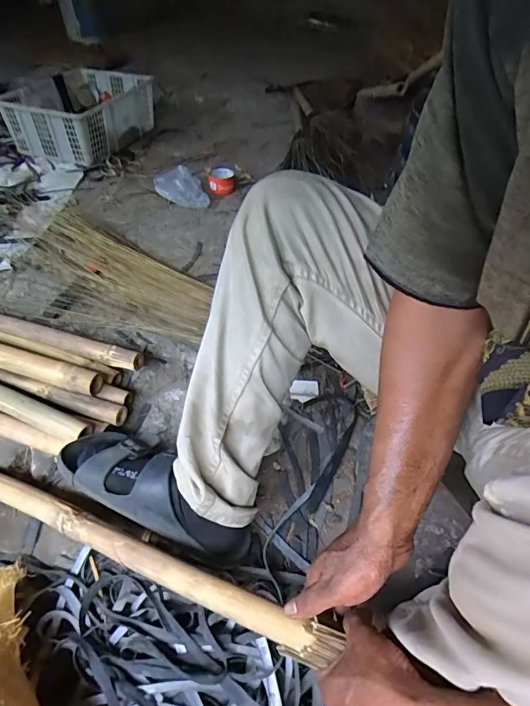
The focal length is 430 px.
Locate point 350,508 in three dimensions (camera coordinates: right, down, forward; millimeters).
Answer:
(125, 228, 618)

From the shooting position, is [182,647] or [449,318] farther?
[182,647]

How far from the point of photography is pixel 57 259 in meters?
0.956

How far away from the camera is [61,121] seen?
3.981 feet

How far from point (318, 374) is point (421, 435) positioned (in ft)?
1.395

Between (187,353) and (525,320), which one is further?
(187,353)

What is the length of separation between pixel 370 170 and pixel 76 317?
861 mm

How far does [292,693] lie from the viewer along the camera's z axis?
1.579 ft

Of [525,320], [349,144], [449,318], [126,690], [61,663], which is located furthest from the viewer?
[349,144]

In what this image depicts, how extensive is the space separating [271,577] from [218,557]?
81 millimetres

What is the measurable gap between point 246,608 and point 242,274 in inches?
14.67

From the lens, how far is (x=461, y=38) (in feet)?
0.779

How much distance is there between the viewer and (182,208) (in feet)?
3.962

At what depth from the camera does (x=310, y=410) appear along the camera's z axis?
743mm

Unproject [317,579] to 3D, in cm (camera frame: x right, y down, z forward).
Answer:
(5.0, 21.5, 39.3)

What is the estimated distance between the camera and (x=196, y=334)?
847 millimetres

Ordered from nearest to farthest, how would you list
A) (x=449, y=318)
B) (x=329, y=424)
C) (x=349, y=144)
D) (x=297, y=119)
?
(x=449, y=318)
(x=329, y=424)
(x=349, y=144)
(x=297, y=119)

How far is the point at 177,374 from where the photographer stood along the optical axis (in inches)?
30.65

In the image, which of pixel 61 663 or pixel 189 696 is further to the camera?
pixel 61 663

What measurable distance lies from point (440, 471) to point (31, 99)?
140.0 centimetres

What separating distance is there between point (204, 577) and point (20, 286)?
0.726 meters

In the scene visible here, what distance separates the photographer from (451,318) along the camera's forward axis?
37.2 cm

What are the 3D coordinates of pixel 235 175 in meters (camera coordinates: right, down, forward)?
(-0.091, -0.539, 1.342)
